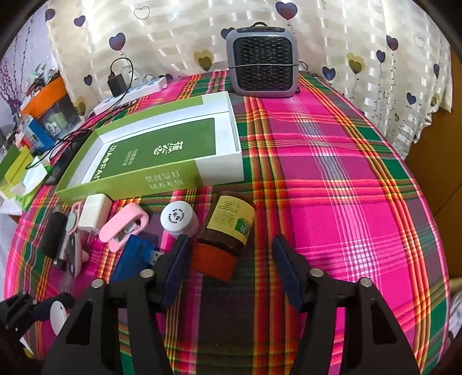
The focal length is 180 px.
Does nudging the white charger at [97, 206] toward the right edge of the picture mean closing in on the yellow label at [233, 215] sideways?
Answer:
yes
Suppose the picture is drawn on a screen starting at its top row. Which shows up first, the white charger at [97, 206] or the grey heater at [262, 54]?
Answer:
the grey heater
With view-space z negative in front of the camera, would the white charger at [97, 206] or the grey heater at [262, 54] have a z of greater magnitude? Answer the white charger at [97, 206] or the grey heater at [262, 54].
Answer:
the grey heater
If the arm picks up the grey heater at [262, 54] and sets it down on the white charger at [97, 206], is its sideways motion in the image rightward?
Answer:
no
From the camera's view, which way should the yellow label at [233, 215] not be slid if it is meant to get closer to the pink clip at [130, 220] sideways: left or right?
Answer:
right
